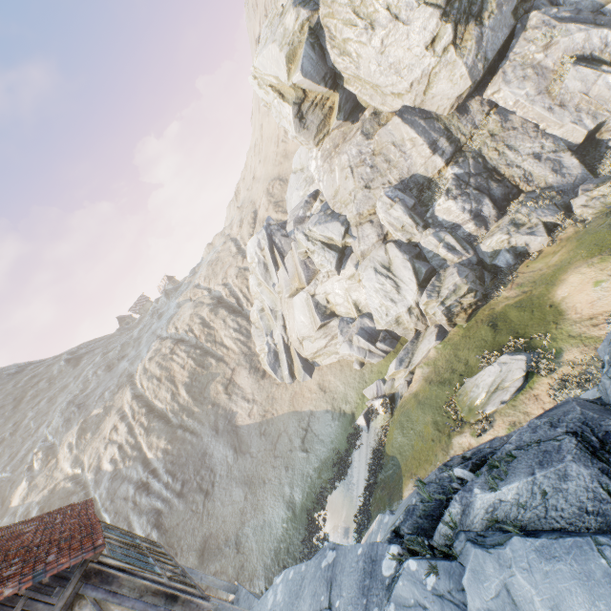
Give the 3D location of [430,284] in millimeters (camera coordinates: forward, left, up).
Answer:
(19250, -7850, 1354)

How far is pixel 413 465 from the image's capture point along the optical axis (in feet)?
50.4

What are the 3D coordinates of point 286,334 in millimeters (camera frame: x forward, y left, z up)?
(31641, 1928, -3016)

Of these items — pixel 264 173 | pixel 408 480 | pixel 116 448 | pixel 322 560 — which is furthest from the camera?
pixel 264 173

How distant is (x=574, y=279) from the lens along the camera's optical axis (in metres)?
13.2

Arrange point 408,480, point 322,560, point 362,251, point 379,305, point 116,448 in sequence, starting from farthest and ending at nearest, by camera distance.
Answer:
point 116,448 → point 362,251 → point 379,305 → point 408,480 → point 322,560

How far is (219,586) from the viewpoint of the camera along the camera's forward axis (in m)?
11.1

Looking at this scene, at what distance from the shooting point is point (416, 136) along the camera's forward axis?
68.1 feet

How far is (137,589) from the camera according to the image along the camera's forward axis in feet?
21.3

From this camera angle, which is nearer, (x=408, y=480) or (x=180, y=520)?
(x=408, y=480)

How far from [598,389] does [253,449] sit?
25.5m

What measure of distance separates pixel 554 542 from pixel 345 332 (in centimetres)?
2242

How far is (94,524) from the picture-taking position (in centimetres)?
763

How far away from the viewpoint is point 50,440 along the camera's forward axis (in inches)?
1959

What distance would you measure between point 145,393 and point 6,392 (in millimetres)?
65955

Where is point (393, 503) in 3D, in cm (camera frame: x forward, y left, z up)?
(1511, -437, -980)

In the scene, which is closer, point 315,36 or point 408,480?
point 408,480

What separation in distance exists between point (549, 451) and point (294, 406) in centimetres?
2523

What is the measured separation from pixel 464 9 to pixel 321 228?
15382 millimetres

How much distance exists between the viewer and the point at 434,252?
66.8 ft

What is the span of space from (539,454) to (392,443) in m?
15.2

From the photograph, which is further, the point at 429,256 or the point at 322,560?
the point at 429,256

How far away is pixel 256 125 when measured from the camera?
7069cm
